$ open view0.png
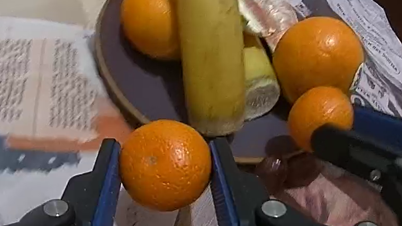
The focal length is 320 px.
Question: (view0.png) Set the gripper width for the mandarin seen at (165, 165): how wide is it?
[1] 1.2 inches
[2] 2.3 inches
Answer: 1

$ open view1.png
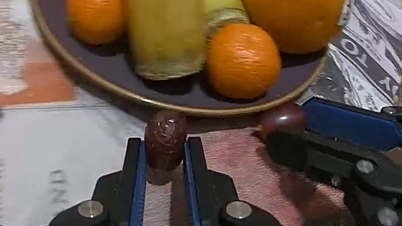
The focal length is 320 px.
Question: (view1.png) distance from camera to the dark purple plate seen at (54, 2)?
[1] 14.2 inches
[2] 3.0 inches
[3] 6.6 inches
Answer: 3

